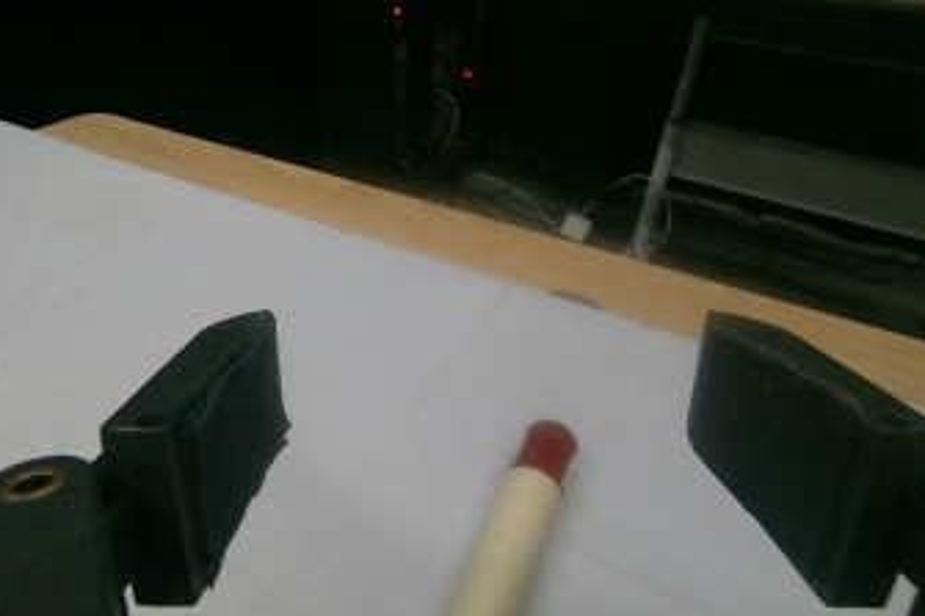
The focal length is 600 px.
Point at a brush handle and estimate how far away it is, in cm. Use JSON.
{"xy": [503, 551], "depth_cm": 20.0}
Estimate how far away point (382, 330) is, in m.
0.324
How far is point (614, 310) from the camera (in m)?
0.372
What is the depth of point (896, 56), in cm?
119.6
